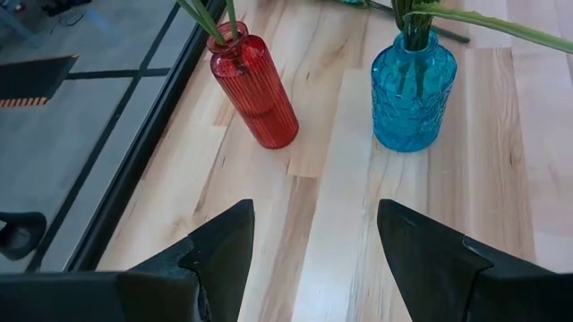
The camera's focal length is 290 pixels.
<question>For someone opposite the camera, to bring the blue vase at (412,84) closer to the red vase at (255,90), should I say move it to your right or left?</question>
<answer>Right.</answer>
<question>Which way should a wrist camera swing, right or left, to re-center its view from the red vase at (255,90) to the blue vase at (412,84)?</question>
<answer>Right.</answer>
